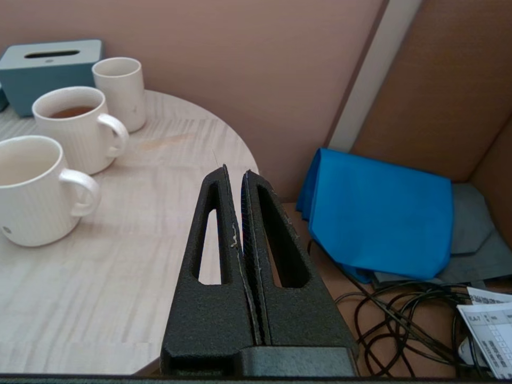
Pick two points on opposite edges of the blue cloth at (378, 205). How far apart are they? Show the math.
Actual size ≈ 24.0 cm
Opposite edges: (364, 269), (388, 163)
Apparent size = √((388 - 364)² + (269 - 163)²) = 109 px
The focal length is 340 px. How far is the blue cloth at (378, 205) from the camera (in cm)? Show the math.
Depth = focal length · actual size / apparent size = 340 · 24.0 / 109 = 74.9 cm
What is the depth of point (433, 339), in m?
0.621
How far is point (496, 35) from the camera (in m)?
0.586
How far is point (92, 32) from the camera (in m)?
0.657
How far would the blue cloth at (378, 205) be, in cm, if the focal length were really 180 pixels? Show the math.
Depth = focal length · actual size / apparent size = 180 · 24.0 / 109 = 39.6 cm
